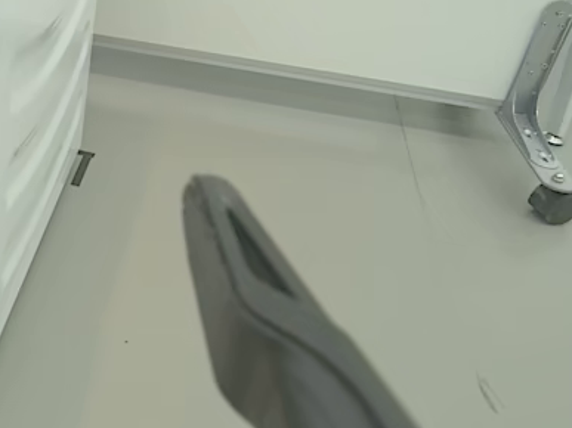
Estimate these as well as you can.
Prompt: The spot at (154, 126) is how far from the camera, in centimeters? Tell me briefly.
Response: Seen from the camera, the spot at (154, 126) lies at a depth of 105.7cm.

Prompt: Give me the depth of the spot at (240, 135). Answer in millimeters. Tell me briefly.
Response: The spot at (240, 135) lies at roughly 1089mm from the camera.

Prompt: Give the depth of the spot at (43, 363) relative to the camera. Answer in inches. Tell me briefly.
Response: The spot at (43, 363) appears at a camera distance of 27.0in.

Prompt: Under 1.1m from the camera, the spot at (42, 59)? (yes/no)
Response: yes

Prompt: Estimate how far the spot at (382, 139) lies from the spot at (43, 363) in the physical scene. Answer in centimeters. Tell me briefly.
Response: The spot at (43, 363) and the spot at (382, 139) sit about 64.9cm from each other.

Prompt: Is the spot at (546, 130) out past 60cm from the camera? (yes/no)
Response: yes

